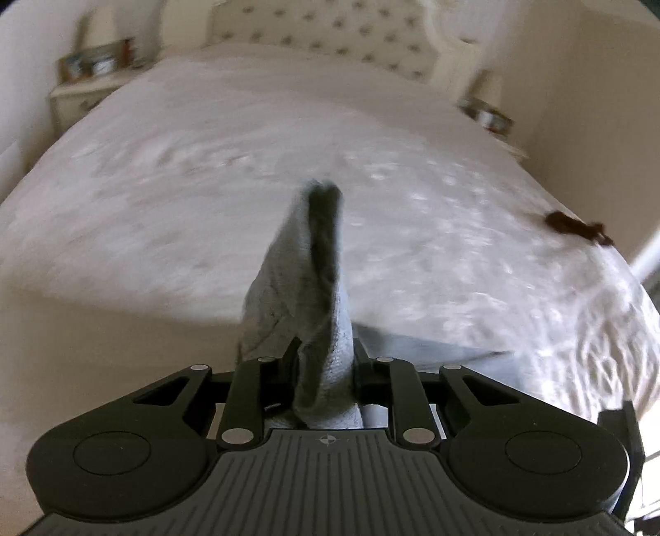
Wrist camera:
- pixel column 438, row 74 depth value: 1.42 m
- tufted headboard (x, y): column 330, row 37
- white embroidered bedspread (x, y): column 164, row 198
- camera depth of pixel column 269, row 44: 1.45 m
